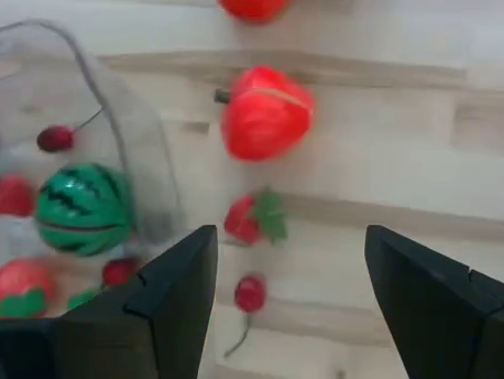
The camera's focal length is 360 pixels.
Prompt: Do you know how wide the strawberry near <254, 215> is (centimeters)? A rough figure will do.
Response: I'd put it at 4cm.

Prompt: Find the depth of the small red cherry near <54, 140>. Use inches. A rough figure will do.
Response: 11in or so.

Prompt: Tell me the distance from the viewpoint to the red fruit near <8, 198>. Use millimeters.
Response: Estimated at 261mm.

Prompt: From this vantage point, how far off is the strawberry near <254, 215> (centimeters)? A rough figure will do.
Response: Maybe 24cm.

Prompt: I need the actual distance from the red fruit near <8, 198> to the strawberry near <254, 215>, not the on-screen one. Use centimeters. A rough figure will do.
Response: Around 18cm, point to point.

